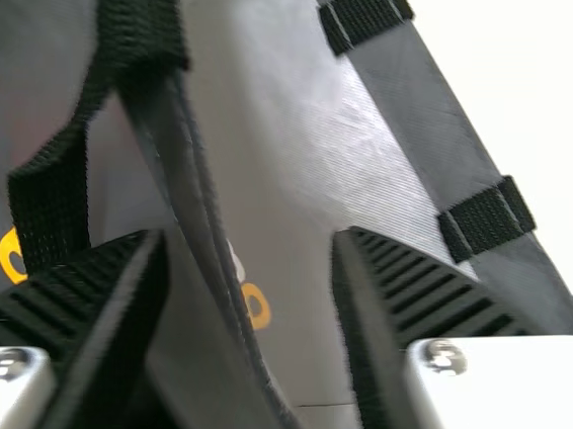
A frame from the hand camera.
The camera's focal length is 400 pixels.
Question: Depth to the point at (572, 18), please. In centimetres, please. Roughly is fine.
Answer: The camera is 40 centimetres from the point at (572, 18).

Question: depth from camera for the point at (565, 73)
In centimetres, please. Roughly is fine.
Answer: The point at (565, 73) sits about 41 centimetres away.

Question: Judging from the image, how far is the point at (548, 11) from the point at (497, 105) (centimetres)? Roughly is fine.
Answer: Around 10 centimetres, point to point.

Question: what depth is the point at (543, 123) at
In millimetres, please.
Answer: Estimated at 436 millimetres.

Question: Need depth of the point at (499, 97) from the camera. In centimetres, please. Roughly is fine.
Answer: Estimated at 47 centimetres.

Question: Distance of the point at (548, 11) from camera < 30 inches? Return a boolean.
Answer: True

